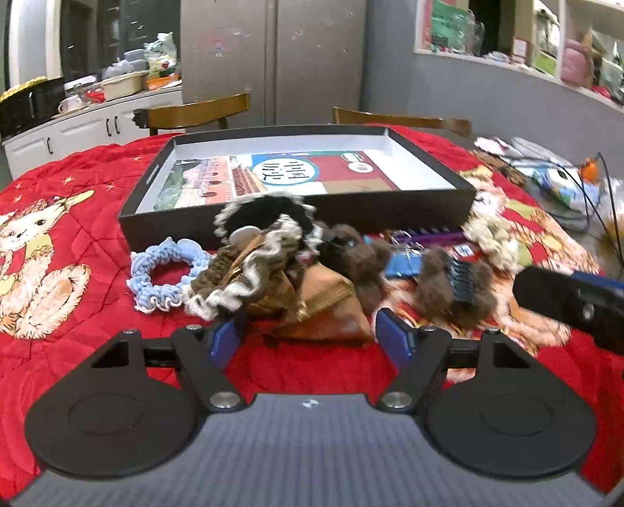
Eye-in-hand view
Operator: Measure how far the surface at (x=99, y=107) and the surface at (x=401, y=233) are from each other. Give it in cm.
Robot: Around 181.5 centimeters, point to point.
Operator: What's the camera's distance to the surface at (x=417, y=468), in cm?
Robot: Its depth is about 3.9 centimeters.
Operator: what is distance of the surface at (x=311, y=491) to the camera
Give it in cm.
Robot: Looks like 3.6 centimeters.
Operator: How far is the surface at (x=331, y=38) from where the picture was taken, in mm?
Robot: Its depth is about 1200 millimeters.
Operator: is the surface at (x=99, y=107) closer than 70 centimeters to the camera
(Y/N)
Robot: N.
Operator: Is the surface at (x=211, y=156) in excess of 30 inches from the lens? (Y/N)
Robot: N.
